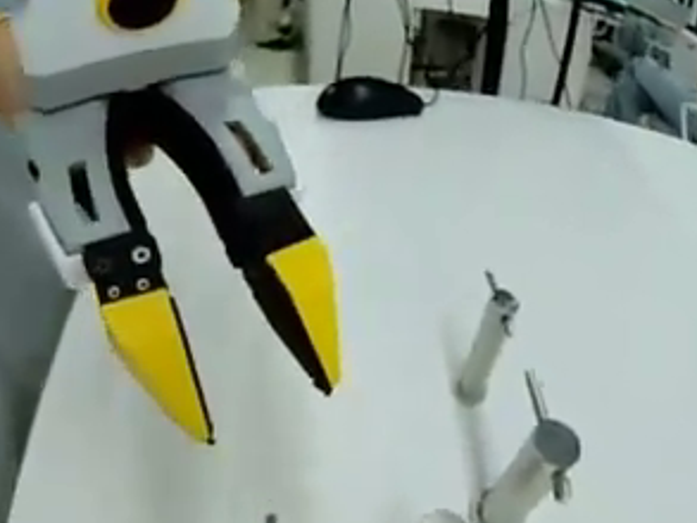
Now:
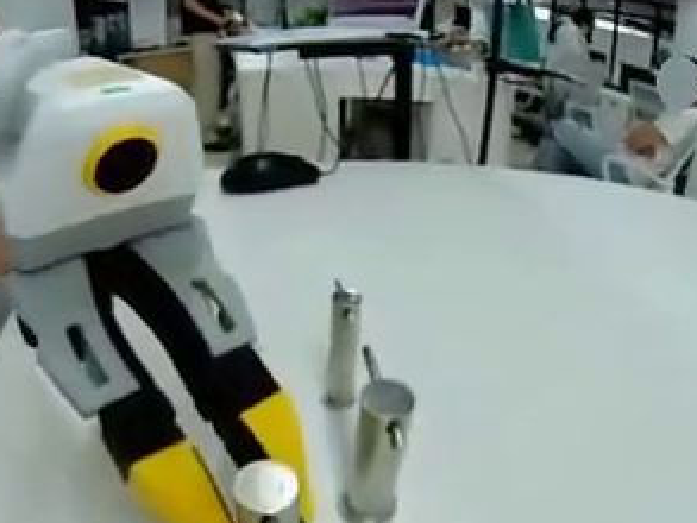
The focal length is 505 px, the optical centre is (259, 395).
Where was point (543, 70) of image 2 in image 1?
[630, 7]
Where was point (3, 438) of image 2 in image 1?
[98, 411]
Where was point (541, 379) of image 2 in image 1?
[649, 384]
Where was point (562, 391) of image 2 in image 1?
[667, 400]
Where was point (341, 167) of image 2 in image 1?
[439, 99]
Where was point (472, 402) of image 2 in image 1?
[587, 405]
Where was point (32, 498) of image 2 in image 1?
[138, 488]
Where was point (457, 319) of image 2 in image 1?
[574, 302]
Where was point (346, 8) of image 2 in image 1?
out of view
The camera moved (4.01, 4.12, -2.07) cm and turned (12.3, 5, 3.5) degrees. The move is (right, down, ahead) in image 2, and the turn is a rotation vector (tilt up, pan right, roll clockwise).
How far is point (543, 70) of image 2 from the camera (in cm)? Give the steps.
Match in image 1: (630, 7)
Lens distortion: too large to triangulate
Depth by eye ≈ 127.8 cm
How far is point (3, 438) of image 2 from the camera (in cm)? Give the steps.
Match in image 1: (98, 411)
Lens distortion: too large to triangulate
Depth by eye ≈ 24.9 cm
